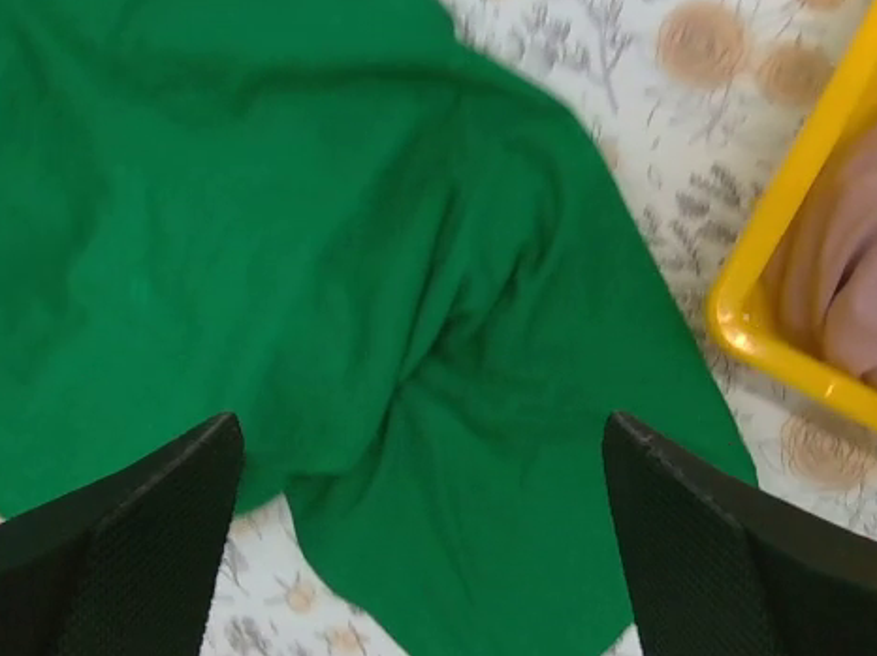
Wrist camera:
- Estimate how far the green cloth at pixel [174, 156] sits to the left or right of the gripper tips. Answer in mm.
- Left by 121 mm
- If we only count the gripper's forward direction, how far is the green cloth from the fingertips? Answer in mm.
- 210 mm
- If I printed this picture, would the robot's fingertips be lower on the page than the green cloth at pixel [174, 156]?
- Yes
